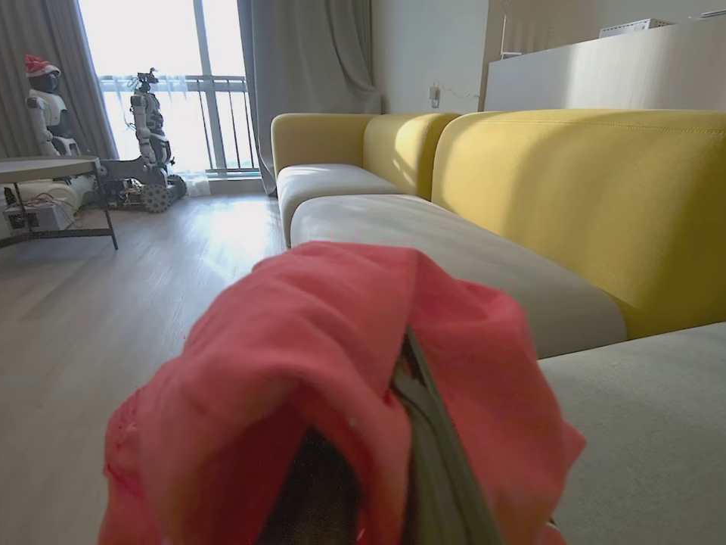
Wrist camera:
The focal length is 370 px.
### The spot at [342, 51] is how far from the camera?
3.14 meters.

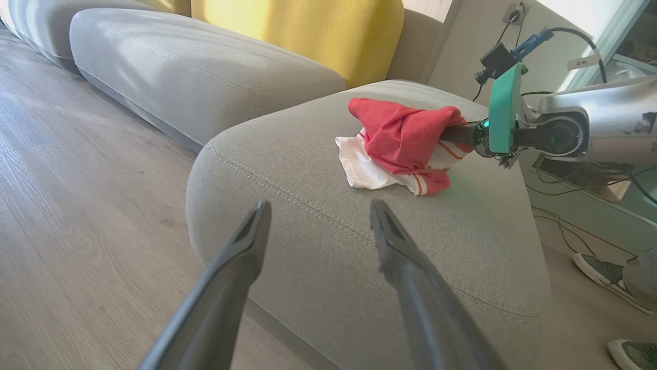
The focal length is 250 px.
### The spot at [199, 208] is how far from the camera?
0.40 meters.

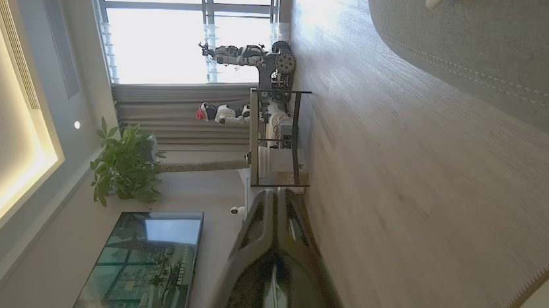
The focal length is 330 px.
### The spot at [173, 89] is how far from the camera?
3.83 meters.

